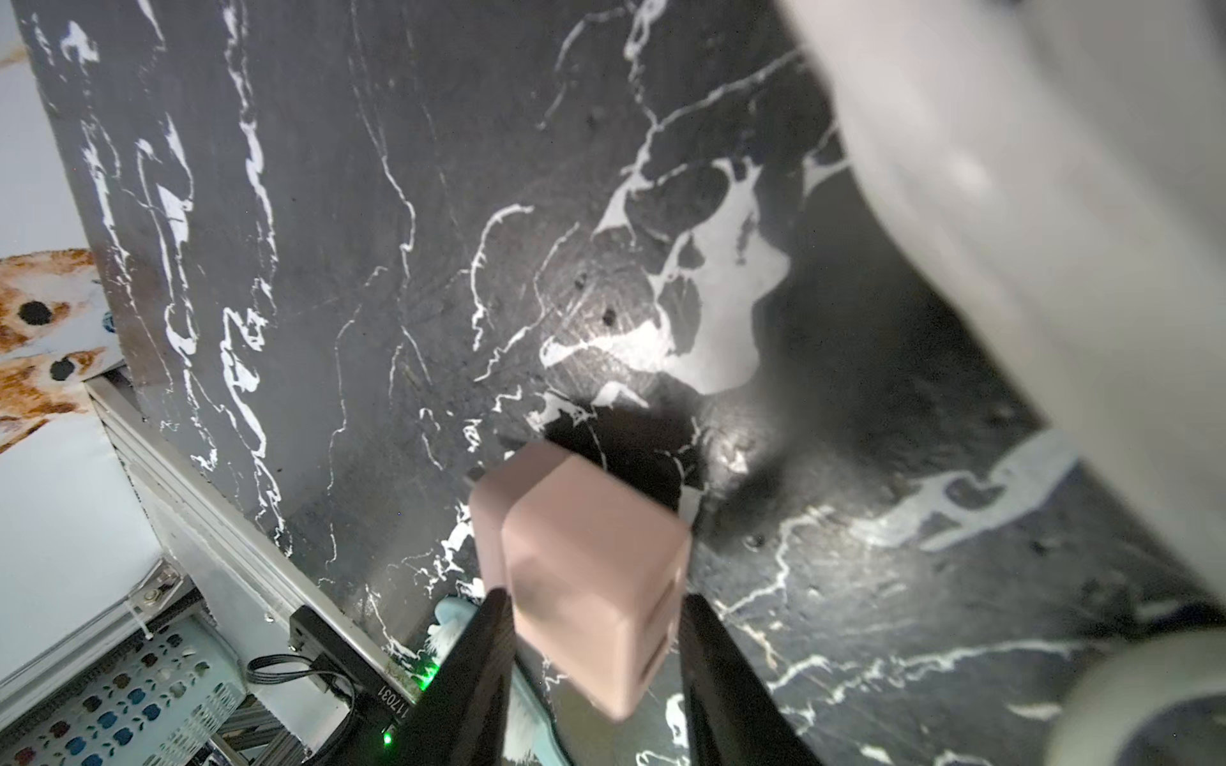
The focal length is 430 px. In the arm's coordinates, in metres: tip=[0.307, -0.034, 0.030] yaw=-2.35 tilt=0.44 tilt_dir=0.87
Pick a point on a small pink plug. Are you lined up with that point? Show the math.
Small pink plug: at (583, 570)
Where the gripper would land: (638, 537)
Error right in the picture ≈ -0.001 m
Error up in the picture ≈ 0.021 m (measured parallel to the ground, though from here the point appears below the landing spot)
Picture right, in the arm's axes = (cos(yaw), sin(yaw)) = (cos(-2.35), sin(-2.35)) = (-0.703, -0.711)
Picture up, in the arm's axes = (-sin(yaw), cos(yaw)) = (0.711, -0.703)
Move = error right · picture right + error up · picture up = -0.001 · (-0.703, -0.711) + 0.021 · (0.711, -0.703) = (0.016, -0.014) m
New position = tip + move = (0.307, -0.034) + (0.016, -0.014) = (0.323, -0.048) m
Length of the move = √(0.016² + (-0.014)²) = 0.021 m
Lined up (within 0.02 m)? 0.021 ≥ 0.02, so no
